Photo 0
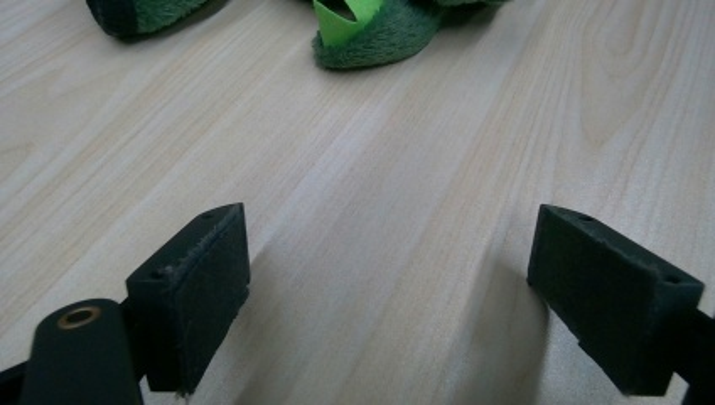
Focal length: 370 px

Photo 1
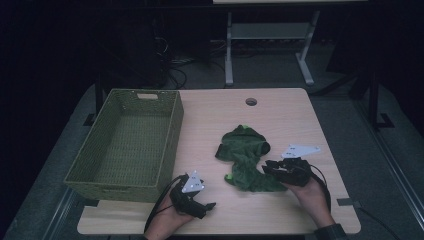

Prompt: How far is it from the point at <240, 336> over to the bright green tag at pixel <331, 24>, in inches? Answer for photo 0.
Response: Roughly 4.3 in in a straight line.

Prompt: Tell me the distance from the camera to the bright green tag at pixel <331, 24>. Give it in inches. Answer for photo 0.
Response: Looks like 5.2 in.

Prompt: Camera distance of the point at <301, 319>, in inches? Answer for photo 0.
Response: That's 3.9 in.

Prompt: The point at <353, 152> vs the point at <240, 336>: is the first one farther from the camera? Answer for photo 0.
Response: Yes

